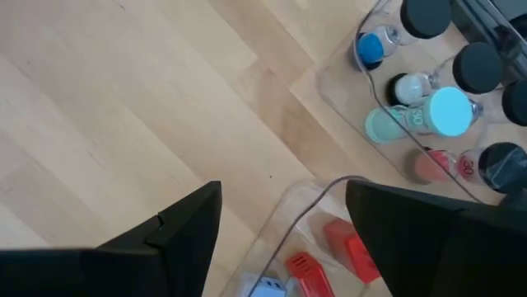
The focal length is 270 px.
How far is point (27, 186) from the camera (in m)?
0.252
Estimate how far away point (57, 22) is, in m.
0.263
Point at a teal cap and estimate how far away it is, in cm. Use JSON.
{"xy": [447, 110], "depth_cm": 23.2}
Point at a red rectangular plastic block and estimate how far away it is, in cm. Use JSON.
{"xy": [305, 267], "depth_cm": 27.7}
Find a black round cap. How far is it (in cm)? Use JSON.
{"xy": [476, 67], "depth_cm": 23.8}
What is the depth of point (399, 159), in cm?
33.6
